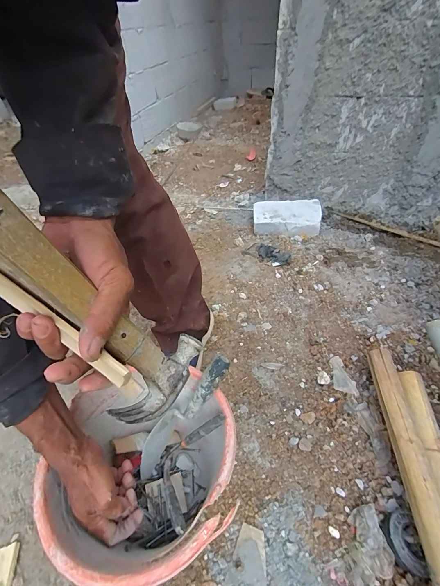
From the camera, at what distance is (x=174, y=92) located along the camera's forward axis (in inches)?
88.23

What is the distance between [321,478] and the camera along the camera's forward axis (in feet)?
1.77

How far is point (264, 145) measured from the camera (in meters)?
2.04

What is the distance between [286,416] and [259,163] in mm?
1572

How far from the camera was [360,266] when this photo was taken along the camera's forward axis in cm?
97.9

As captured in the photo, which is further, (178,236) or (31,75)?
(178,236)

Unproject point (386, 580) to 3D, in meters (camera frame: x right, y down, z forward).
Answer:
(0.250, 0.433, 0.435)

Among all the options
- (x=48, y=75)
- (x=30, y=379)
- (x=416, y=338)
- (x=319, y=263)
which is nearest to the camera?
(x=48, y=75)

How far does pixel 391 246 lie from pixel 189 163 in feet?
4.24

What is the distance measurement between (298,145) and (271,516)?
1.24 m

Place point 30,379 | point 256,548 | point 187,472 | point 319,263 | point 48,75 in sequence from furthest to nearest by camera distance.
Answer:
1. point 319,263
2. point 187,472
3. point 256,548
4. point 30,379
5. point 48,75

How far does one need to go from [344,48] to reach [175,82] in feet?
5.55

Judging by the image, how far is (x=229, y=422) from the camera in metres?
0.44

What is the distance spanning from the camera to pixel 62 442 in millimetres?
375

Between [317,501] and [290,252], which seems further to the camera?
[290,252]

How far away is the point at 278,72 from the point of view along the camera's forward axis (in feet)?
3.51

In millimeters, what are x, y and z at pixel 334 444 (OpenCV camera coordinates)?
(232, 306, 581)

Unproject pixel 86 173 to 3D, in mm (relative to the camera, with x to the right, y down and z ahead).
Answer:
(-119, -107, 257)

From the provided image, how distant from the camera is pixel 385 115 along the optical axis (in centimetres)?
106.1

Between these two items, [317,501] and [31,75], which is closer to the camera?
[31,75]

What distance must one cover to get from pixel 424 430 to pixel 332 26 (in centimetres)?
119.5

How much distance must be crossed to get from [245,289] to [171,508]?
2.041 ft

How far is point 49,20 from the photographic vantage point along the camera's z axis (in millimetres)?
237
